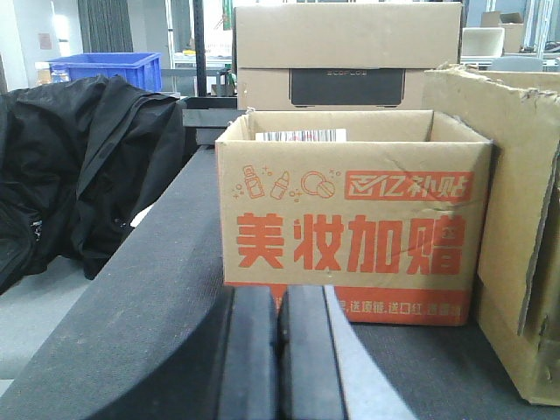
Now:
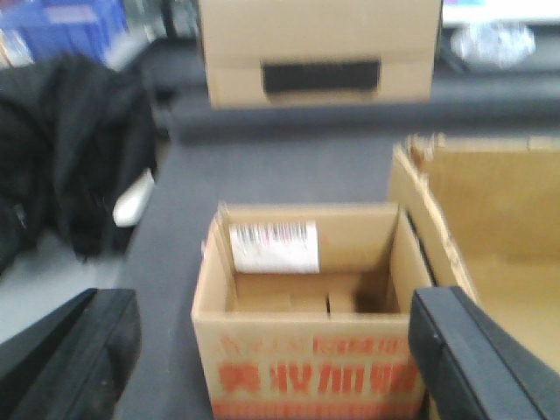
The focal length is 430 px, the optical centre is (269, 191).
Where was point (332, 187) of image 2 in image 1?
hidden
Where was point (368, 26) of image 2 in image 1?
[391, 33]
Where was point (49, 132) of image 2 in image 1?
[79, 145]
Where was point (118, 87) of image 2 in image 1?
[150, 104]
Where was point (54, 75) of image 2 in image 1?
[92, 91]
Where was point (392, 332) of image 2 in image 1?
[438, 161]
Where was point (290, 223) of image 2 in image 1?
[318, 129]
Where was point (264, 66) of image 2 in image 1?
[292, 70]
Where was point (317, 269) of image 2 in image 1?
hidden
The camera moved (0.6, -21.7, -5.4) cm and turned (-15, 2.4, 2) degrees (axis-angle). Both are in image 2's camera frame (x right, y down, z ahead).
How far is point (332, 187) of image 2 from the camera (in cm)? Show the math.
Match in image 1: hidden, so can't triangulate
Estimated depth ≈ 73.5 cm
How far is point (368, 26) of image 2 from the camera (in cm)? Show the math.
Match in image 1: (391, 33)
Lens distortion: small
With the camera's turn undone = (391, 33) rotated by (15, -2.4, -2) degrees = (380, -114)
Disparity in y = -114 - 26 = -140 px
Pixels from centre = -114 - 191 = -305 px
Depth = (focal length * move down - pixels from centre * move ahead) / disparity = (430 * (-21.7) - (-305) * (-5.4)) / (-140) = (-9331 - 1647) / (-140) = -10978 / (-140) = 78.4 cm
